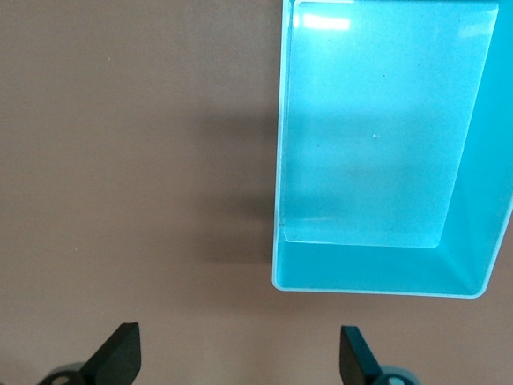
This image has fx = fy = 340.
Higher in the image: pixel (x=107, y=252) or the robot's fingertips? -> pixel (x=107, y=252)
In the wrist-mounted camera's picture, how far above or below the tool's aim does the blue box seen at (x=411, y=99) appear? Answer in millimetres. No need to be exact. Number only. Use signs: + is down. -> -162
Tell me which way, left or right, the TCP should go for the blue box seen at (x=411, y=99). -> right
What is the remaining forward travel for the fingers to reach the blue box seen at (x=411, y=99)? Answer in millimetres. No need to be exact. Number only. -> 254
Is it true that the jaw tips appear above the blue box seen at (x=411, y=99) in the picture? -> no
